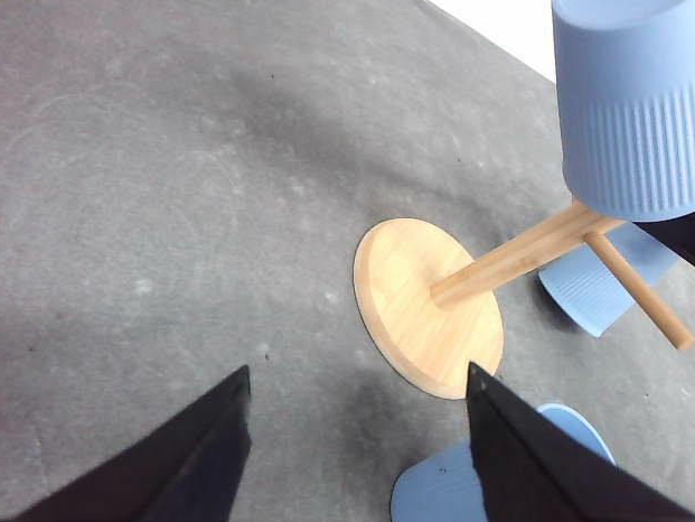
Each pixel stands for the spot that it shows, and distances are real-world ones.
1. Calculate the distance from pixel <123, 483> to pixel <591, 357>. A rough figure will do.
536 mm
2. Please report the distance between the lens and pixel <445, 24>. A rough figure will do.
699 mm
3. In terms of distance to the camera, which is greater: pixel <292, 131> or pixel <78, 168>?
pixel <292, 131>
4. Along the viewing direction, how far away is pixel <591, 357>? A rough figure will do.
526 mm
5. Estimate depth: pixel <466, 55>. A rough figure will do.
690 mm
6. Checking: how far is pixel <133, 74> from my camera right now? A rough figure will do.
343 mm
